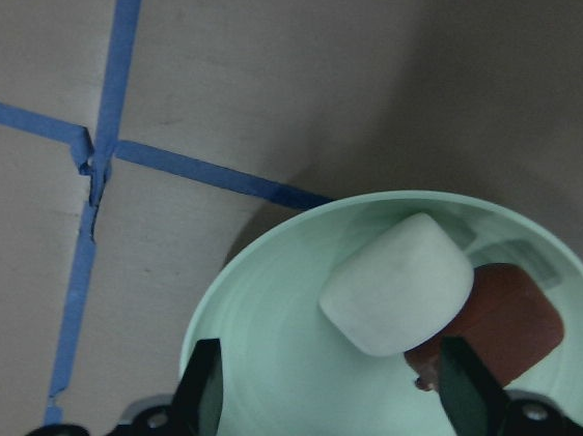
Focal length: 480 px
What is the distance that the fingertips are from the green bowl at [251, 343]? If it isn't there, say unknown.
8.7 cm
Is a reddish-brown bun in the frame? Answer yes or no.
Yes
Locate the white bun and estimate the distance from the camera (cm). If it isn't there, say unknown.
[397, 283], 19.3 cm
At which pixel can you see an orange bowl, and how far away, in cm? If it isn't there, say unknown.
unknown
